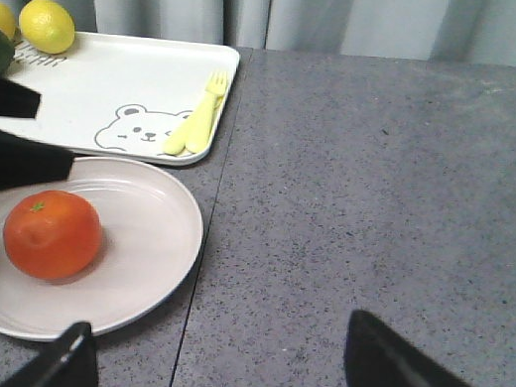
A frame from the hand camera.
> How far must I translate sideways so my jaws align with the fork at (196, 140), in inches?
For the fork at (196, 140): 1.1 inches left.
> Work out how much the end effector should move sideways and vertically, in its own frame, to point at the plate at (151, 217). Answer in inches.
The gripper should go 2.5 inches left and 3.2 inches down.
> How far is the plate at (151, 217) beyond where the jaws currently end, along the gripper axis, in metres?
Close to 0.310 metres.
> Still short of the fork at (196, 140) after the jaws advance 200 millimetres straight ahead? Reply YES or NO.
YES
